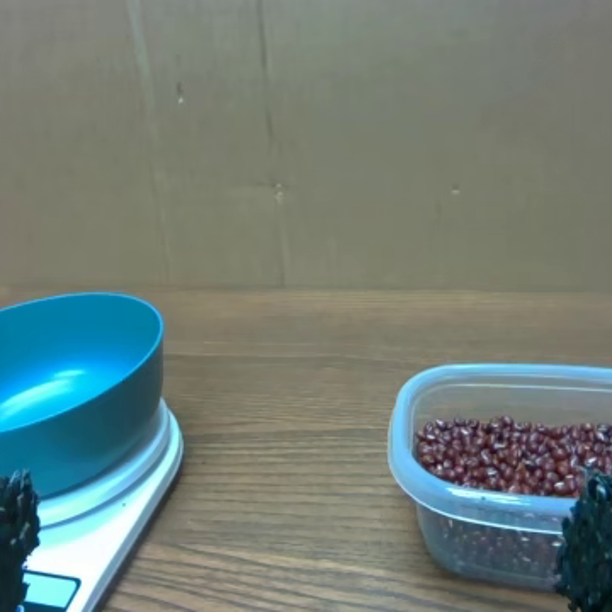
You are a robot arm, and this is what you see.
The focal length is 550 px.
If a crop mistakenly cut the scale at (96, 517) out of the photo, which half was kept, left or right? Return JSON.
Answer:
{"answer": "right"}
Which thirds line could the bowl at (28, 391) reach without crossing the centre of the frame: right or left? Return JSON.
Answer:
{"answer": "left"}
